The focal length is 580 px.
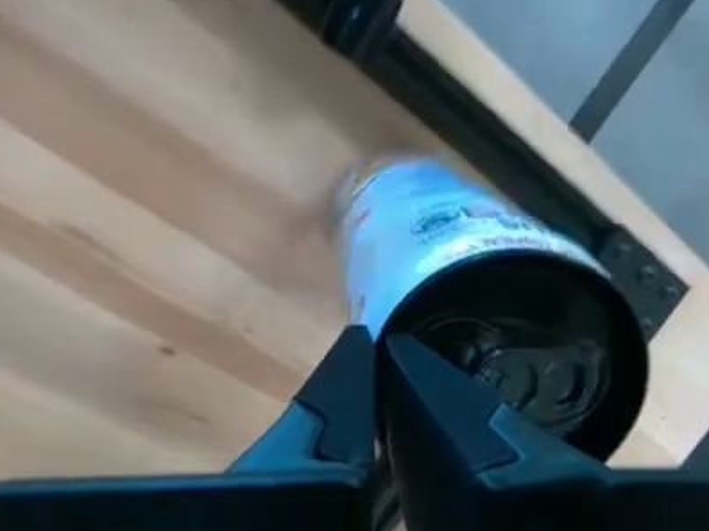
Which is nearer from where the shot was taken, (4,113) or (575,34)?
(4,113)

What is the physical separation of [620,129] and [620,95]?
0.07m

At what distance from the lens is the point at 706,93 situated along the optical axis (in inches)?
51.86

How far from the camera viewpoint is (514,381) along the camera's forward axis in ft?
0.41

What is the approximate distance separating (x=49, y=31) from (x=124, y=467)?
184 millimetres

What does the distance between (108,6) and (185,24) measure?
27mm

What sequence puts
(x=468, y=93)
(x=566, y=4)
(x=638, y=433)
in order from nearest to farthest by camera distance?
(x=468, y=93) < (x=638, y=433) < (x=566, y=4)

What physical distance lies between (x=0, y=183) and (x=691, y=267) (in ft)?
1.10

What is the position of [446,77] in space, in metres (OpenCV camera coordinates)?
(0.037, -0.076, 0.236)

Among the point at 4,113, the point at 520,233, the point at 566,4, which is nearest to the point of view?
the point at 520,233

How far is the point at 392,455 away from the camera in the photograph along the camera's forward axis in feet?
0.30

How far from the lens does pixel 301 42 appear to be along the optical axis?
0.746ft

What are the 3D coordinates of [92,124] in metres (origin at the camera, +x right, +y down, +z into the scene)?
(-0.098, -0.053, 0.213)

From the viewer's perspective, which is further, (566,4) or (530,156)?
(566,4)

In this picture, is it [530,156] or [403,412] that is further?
[530,156]

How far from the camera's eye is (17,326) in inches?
8.90

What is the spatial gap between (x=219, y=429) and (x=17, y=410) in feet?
0.28

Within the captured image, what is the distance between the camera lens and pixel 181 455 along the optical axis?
26.6 centimetres

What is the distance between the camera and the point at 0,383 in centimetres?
23.1

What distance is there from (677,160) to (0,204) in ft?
4.75

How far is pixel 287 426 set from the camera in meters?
0.07

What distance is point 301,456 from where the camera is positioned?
0.06 metres

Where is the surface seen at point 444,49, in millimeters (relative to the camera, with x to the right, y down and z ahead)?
(37, -90, 242)
